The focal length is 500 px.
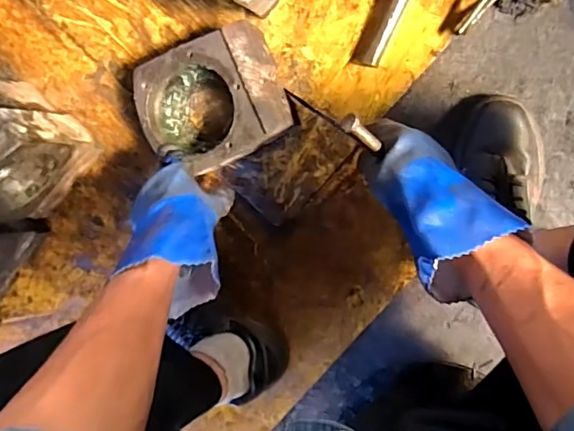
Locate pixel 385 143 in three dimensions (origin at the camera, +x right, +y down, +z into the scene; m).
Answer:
(0.099, -0.072, 0.492)

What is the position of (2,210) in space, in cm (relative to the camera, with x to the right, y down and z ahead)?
(-39.6, -1.0, 75.6)

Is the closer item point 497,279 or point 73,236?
point 497,279

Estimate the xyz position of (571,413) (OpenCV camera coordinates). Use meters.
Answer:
(0.171, 0.119, 0.297)

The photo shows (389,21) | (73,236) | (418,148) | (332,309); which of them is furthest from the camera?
(73,236)

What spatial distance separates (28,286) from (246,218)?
393 mm

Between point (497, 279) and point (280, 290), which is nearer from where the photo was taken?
point (497, 279)

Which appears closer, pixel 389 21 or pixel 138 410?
pixel 138 410

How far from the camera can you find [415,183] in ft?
1.483

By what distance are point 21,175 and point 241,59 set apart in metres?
0.381

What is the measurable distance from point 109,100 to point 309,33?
32.8 centimetres

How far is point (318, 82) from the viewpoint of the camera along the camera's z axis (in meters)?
0.703

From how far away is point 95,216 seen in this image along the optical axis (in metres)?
0.832

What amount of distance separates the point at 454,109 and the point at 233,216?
1.165ft

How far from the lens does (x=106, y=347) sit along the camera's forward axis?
413 mm

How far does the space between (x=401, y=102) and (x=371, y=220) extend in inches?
6.80

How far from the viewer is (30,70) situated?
821 millimetres

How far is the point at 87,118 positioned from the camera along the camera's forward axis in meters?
0.803

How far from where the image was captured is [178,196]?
58.5 cm

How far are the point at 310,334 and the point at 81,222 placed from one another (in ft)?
1.310

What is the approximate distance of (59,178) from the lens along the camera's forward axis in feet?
2.563

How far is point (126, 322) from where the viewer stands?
43.7 centimetres

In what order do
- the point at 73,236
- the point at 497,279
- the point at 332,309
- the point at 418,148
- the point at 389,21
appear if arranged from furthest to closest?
the point at 73,236 → the point at 332,309 → the point at 389,21 → the point at 418,148 → the point at 497,279
